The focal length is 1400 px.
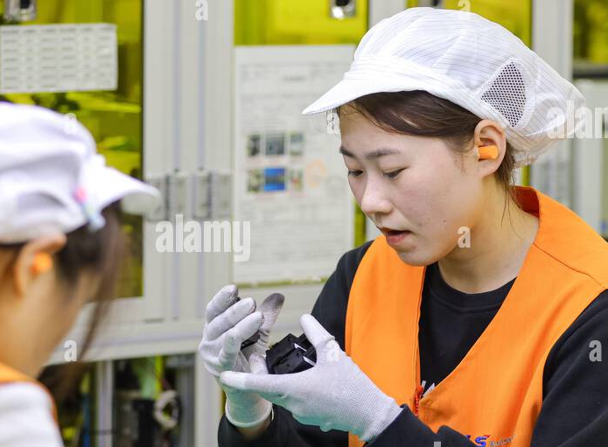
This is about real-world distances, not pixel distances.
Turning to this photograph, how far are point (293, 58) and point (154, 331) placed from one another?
718 millimetres

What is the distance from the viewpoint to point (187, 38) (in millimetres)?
3104

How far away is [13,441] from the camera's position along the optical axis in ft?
3.22

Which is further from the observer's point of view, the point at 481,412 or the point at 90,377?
the point at 90,377

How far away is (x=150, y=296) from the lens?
313 centimetres

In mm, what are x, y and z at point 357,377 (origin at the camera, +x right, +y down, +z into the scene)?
(63, 183, 1661)

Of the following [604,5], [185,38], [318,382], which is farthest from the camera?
[604,5]

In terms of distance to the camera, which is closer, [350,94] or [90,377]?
[350,94]

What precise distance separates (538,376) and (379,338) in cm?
27

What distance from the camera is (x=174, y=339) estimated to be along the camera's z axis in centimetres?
316

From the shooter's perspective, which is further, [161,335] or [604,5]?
[604,5]

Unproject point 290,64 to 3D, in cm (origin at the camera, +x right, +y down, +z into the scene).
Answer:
(-3, -37, 327)

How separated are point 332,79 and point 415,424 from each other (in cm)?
180

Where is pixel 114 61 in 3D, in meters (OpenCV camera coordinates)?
(-0.41, -0.35, 3.04)

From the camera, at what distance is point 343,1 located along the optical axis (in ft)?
10.9

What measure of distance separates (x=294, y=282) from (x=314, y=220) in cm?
16

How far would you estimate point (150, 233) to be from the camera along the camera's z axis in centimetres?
313

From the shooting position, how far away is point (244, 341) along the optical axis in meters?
1.78

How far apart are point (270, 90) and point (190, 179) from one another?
0.97ft

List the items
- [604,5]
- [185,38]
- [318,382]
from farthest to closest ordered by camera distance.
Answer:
[604,5] > [185,38] > [318,382]

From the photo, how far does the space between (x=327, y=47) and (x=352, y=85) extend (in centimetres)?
156

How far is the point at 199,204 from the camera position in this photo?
3.16 meters

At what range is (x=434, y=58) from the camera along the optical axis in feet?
5.94
